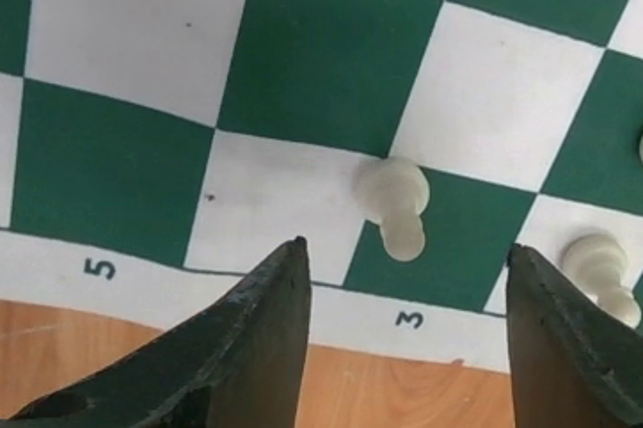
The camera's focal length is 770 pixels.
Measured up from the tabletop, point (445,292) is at 0.0 centimeters.
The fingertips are 2.8 centimeters off the tabletop.
